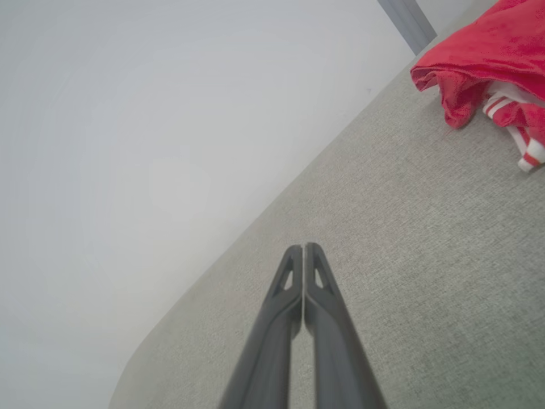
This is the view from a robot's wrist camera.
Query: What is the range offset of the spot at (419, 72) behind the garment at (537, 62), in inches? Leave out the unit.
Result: 3.0
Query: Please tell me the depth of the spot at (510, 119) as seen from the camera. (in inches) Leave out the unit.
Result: 6.0
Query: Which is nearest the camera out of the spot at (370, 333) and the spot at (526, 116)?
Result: spot at (526, 116)
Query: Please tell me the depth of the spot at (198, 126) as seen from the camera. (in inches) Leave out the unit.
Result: 20.6
